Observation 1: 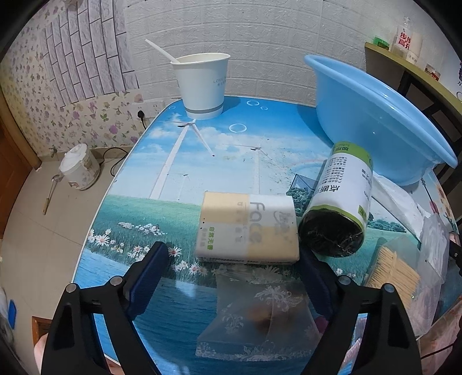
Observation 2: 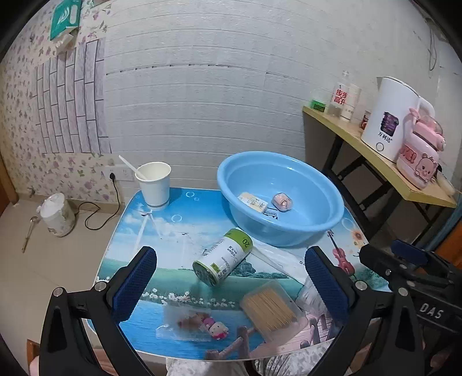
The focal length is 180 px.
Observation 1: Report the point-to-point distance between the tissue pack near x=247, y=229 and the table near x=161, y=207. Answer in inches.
around 3.0 inches
